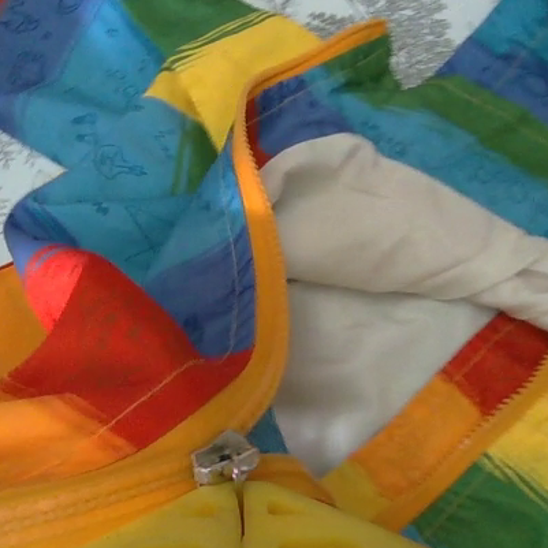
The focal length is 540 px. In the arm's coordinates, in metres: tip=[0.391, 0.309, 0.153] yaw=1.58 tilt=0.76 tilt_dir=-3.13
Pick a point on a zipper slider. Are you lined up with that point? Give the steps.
Zipper slider: pixel (226, 457)
Spot straight below the gripper: (242, 496)
Offset right in the picture: about -0.003 m
Offset up in the picture: about 0.009 m
Picture right, in the arm's axes = (cos(yaw), sin(yaw)) = (cos(1.58), sin(1.58)) = (-0.009, 1.000)
Picture up, in the arm's axes = (-sin(yaw), cos(yaw)) = (-1.000, -0.009)
Move = offset right * picture right + offset up * picture up = -0.003 * (-0.009, 1.000) + 0.009 * (-1.000, -0.009) = (-0.009, -0.003) m
New position = tip + move = (0.391, 0.309) + (-0.009, -0.003) = (0.382, 0.306) m
Length of the move = sqrt((-0.009)^2 + (-0.003)^2) = 0.009 m
Lined up (within 0.02 m)? 0.009 < 0.02, so yes
